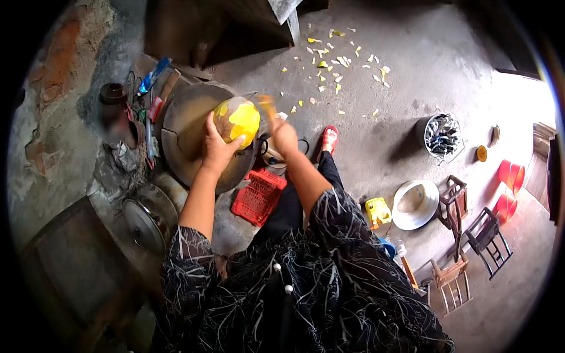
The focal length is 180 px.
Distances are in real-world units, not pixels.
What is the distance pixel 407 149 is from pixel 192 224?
50.74 inches

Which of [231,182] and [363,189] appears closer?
[231,182]

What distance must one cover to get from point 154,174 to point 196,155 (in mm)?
274

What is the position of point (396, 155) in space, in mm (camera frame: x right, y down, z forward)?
(769, -166, 1066)

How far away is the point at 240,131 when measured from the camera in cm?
38.7

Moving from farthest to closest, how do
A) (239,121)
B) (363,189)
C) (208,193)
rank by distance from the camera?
(363,189), (239,121), (208,193)

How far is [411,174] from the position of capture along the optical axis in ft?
3.58

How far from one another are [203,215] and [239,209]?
100.9 cm

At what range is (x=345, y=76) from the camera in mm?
925

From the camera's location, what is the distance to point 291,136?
42.7cm

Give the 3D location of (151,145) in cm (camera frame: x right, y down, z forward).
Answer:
(-53.1, -14.0, 57.4)

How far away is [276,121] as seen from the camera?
0.45m

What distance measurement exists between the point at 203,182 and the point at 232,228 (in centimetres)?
91.3

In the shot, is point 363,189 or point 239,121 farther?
point 363,189

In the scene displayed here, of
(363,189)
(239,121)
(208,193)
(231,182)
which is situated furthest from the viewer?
(363,189)

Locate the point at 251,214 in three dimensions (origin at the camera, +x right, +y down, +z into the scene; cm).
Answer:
(-26.1, 26.7, 138.6)

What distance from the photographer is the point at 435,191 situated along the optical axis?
99.1 cm

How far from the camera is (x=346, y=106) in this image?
100.4 cm

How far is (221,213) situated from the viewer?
1.23 m

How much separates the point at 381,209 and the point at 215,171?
3.530 feet

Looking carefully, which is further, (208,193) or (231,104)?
(231,104)

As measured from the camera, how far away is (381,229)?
1287 mm

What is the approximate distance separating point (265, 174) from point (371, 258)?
1044mm
